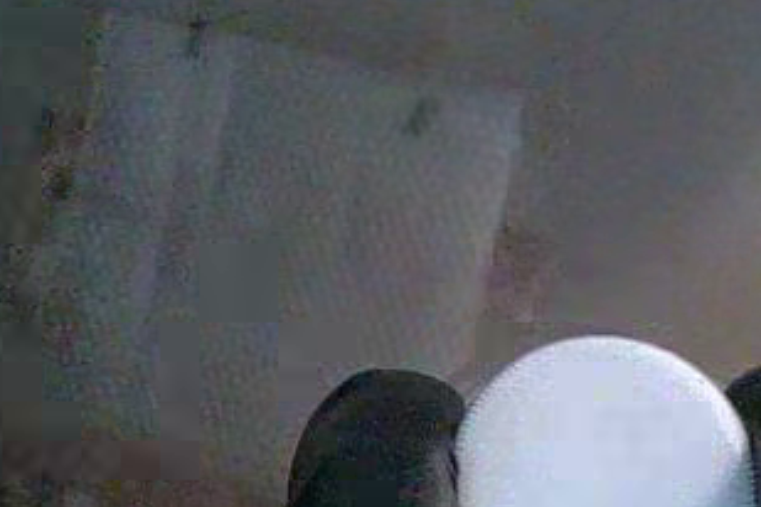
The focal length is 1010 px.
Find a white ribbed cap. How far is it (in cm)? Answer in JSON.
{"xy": [604, 454], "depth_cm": 8.9}
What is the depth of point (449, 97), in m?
0.629
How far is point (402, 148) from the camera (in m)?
0.638
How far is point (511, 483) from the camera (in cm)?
8.9
